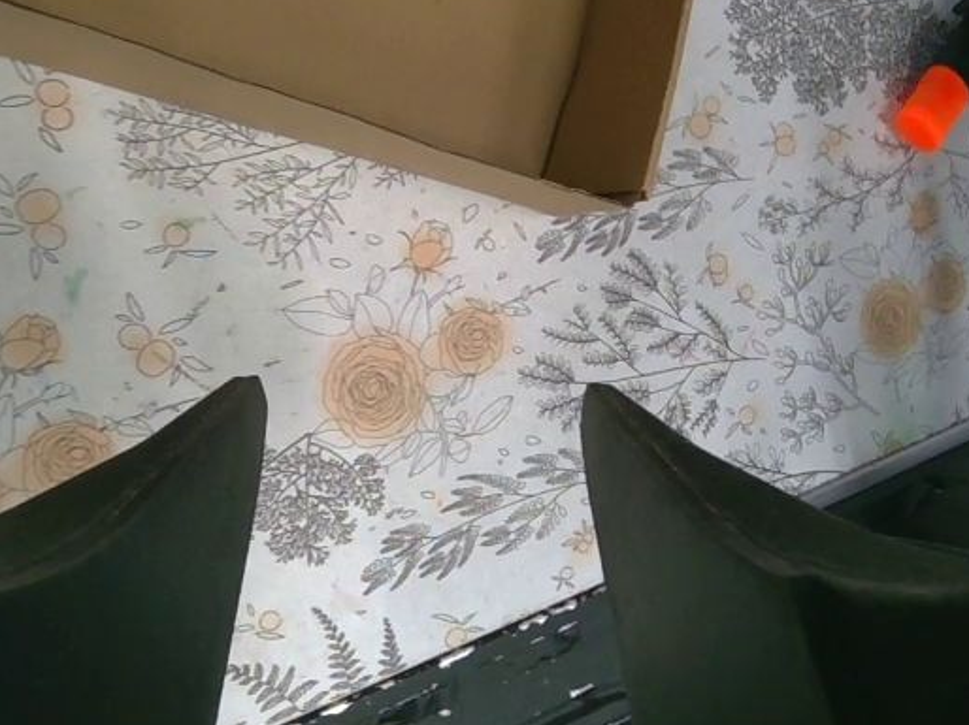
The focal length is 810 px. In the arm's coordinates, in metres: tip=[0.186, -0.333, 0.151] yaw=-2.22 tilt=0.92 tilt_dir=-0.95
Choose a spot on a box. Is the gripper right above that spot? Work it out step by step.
Box: at (404, 0)
Going straight down, the gripper lands at: (280, 348)
Gap right in the image ≈ 0.045 m
Gap up in the image ≈ 0.128 m
Image right, in the arm's axes = (cos(yaw), sin(yaw)) = (cos(-2.22), sin(-2.22)) = (-0.605, -0.797)
Image up, in the arm's axes = (-sin(yaw), cos(yaw)) = (0.797, -0.605)
Move = gap right · image right + gap up · image up = 0.045 · (-0.605, -0.797) + 0.128 · (0.797, -0.605) = (0.075, -0.113) m
Target = tip + move = (0.186, -0.333) + (0.075, -0.113) = (0.261, -0.446) m
Length of the move = √(0.075² + (-0.113)²) = 0.136 m
Lined up (within 0.02 m)? 0.136 ≥ 0.02, so no
